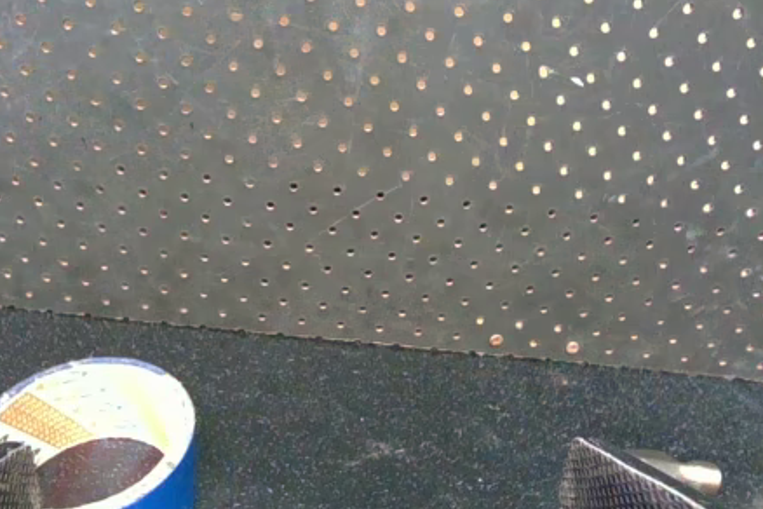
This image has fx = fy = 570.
[request] How far do the arm's fingertips sit from the tape roll?
[reply] Close to 21.0 cm.
